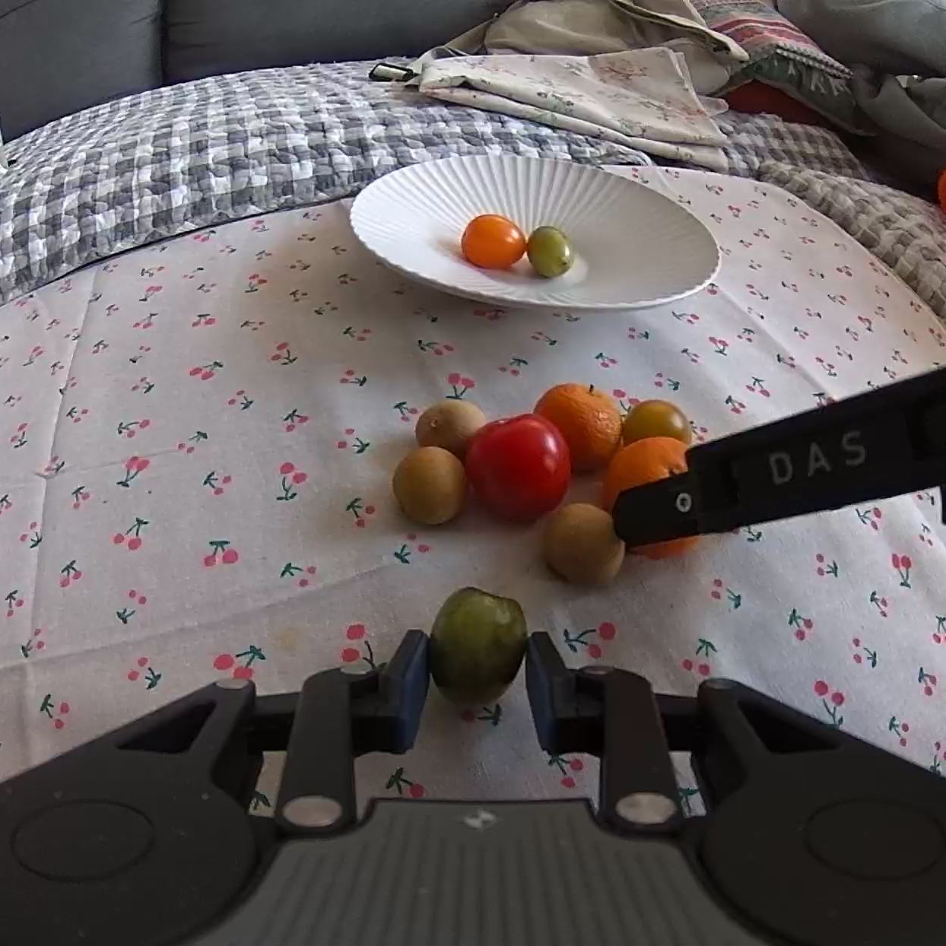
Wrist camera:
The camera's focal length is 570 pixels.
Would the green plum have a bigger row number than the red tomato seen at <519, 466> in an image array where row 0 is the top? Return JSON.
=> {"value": "yes"}
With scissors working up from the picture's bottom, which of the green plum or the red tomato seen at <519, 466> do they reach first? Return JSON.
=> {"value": "the green plum"}
